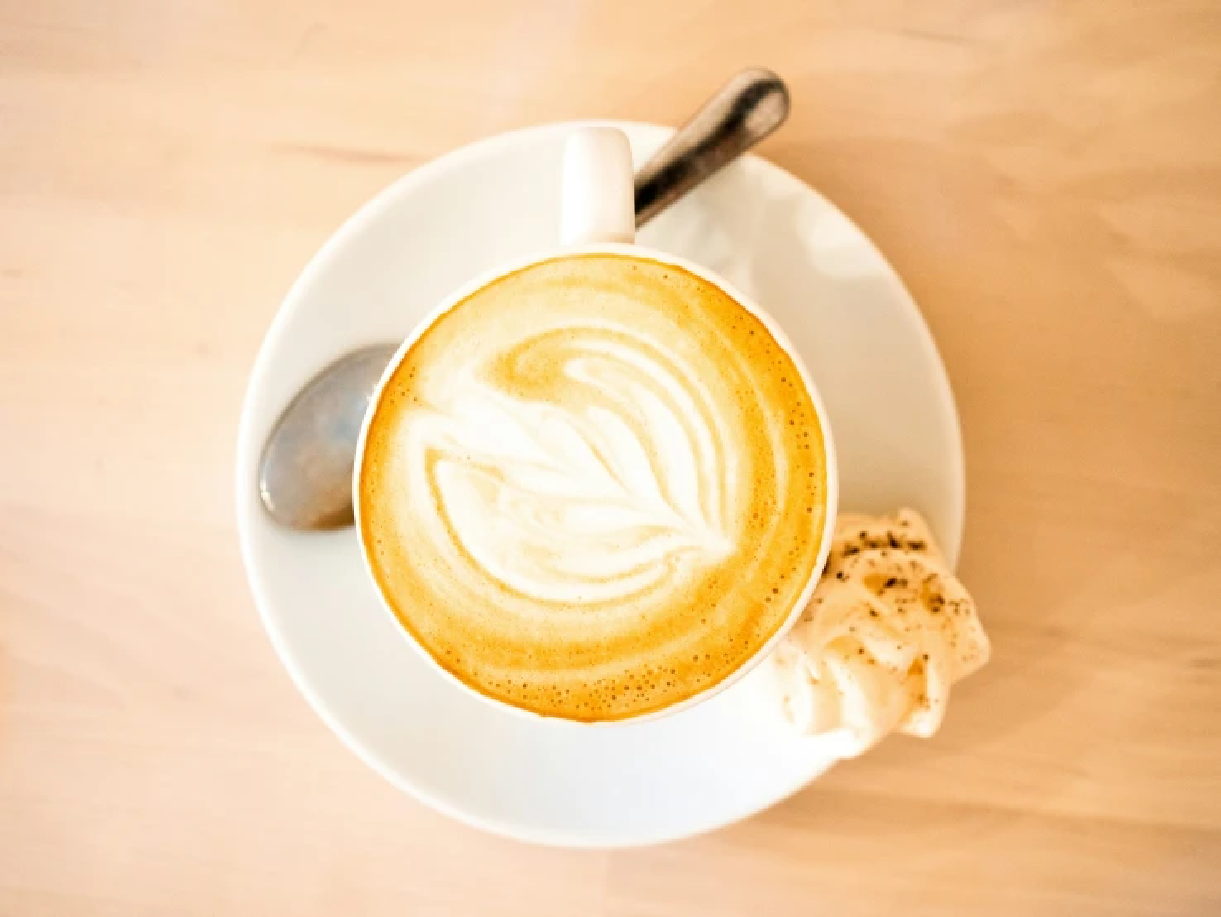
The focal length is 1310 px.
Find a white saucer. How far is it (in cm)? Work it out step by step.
Pixel: (346, 606)
Endpoints: (406, 785), (768, 164)
Size in the image = √((768 − 406)² + (785 − 164)²) = 719 px
True size ≈ 15.6 cm
Depth = focal length × true size ÷ size in the image = 1310 × 15.6 ÷ 719 = 28.4 cm
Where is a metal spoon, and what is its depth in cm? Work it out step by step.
Pixel: (353, 381)
Endpoints: (258, 490), (780, 83)
Size in the image = √((780 − 258)² + (490 − 83)²) = 662 px
True size ≈ 14.5 cm
Depth = focal length × true size ÷ size in the image = 1310 × 14.5 ÷ 662 = 28.7 cm
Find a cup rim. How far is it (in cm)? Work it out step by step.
Pixel: (740, 302)
Endpoints: (442, 298), (780, 639)
Size in the image = √((780 − 442)² + (639 − 298)²) = 480 px
True size ≈ 9.1 cm
Depth = focal length × true size ÷ size in the image = 1310 × 9.1 ÷ 480 = 24.8 cm
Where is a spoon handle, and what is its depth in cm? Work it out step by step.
Pixel: (712, 139)
Endpoints: (636, 206), (780, 78)
Size in the image = √((780 − 636)² + (206 − 78)²) = 193 px
True size ≈ 4.0 cm
Depth = focal length × true size ÷ size in the image = 1310 × 4.0 ÷ 193 = 27.2 cm
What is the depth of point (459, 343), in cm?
25.0
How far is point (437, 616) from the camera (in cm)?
24.9
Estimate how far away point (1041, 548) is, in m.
0.303
